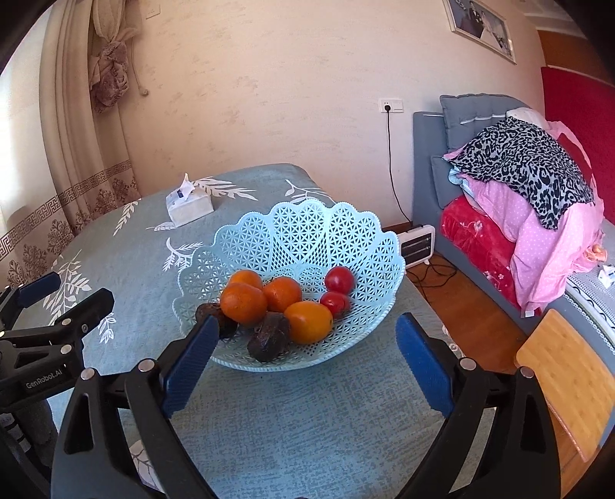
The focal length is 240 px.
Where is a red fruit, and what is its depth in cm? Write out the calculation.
Position in the image: (338, 279)
Edge pixels: (325, 276), (354, 282)
Apparent size = sqrt((354 - 325)^2 + (282 - 276)^2) = 30 px
Real size ≈ 2.8 cm
Distance = focal length * real size / apparent size = 240 * 2.8 / 30 = 22.4 cm
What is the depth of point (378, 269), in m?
0.216
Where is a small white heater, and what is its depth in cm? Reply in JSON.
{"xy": [417, 241], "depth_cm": 124.4}
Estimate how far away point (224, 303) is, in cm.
18.2
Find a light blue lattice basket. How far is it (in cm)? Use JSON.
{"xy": [298, 241], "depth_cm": 29.3}
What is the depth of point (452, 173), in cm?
112.1
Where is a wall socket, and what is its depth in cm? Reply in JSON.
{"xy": [396, 104], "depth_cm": 117.0}
